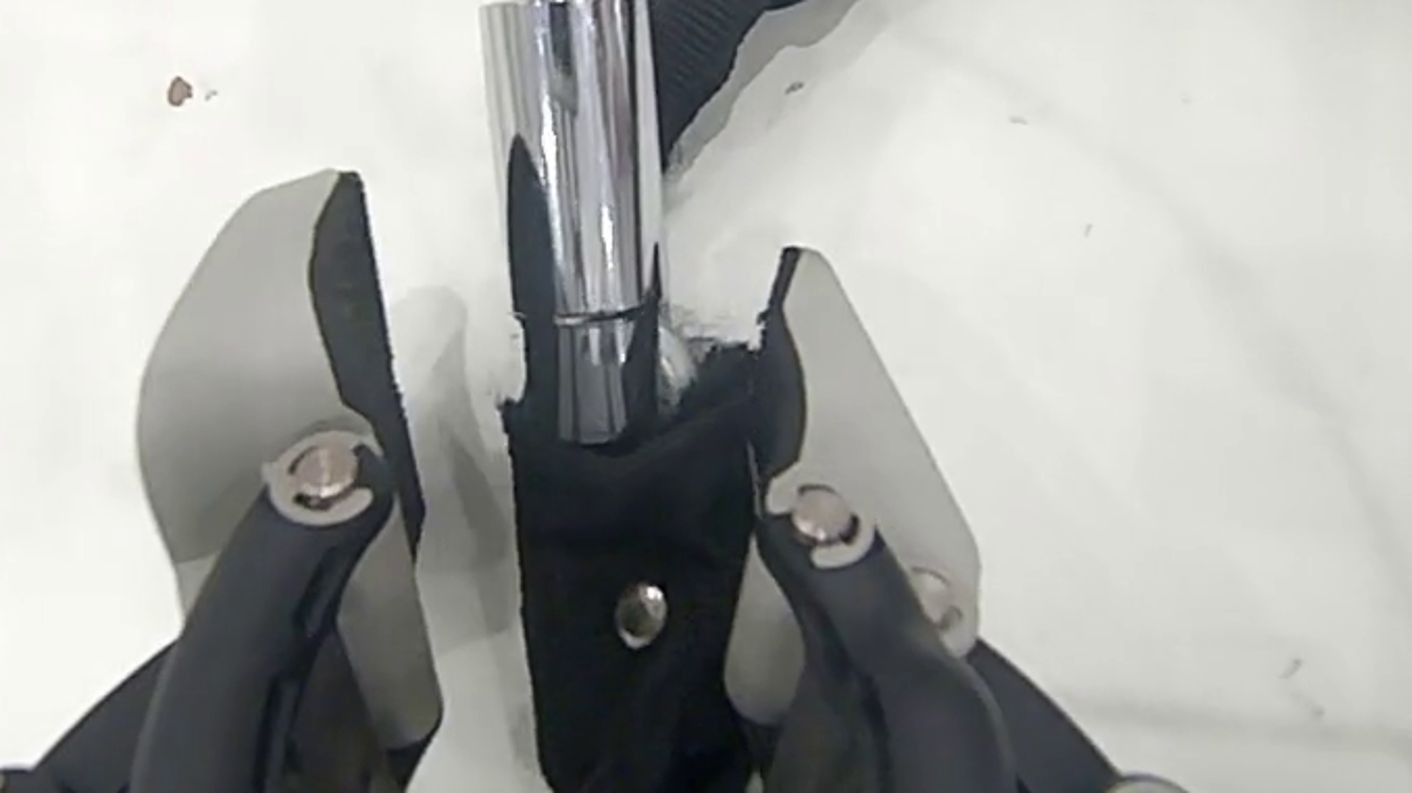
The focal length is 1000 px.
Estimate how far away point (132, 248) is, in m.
0.158
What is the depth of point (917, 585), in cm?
8.5
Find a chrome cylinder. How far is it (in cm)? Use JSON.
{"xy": [567, 140], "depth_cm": 10.8}
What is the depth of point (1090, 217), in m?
0.132
